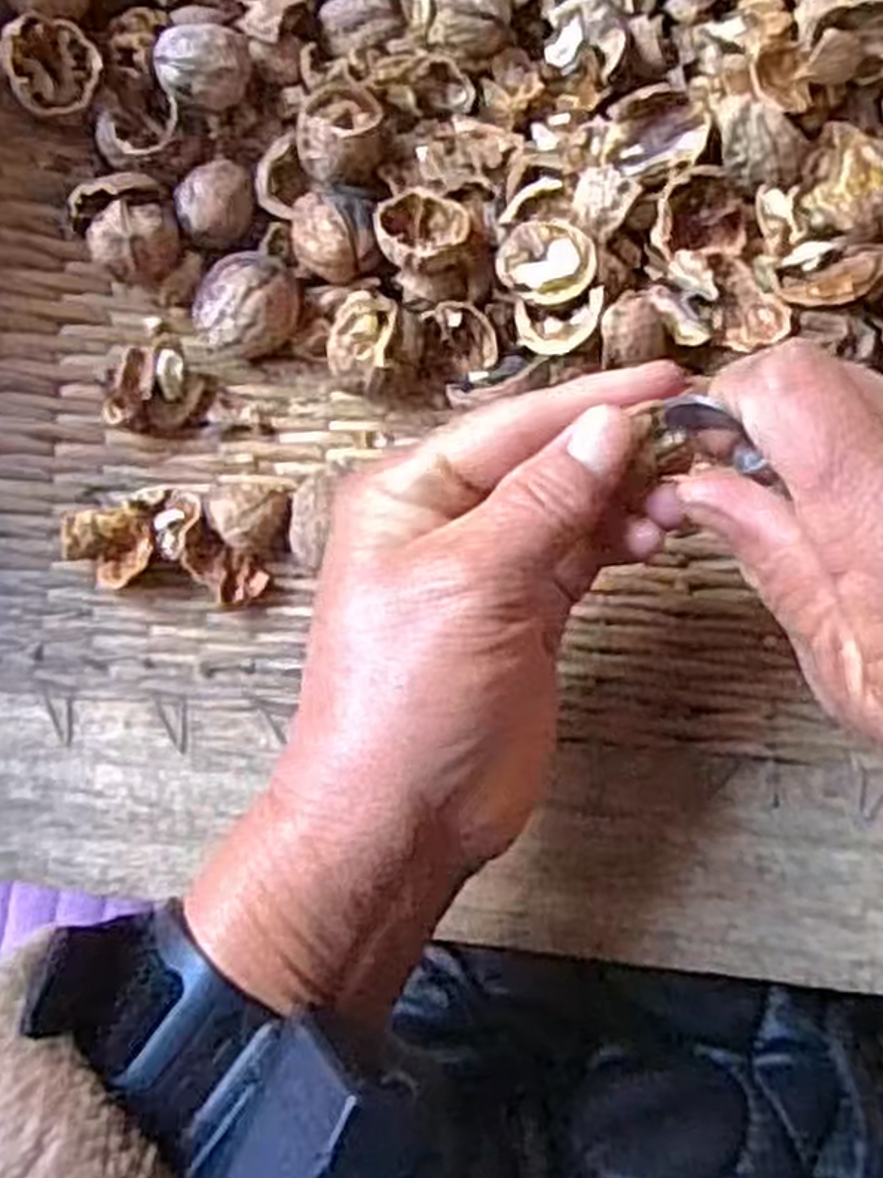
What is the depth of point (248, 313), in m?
0.349
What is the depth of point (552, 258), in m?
0.346
